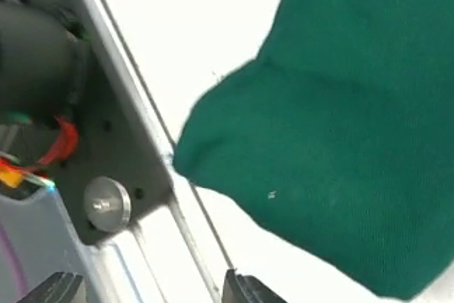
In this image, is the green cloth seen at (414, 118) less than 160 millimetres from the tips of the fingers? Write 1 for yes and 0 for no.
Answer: 1
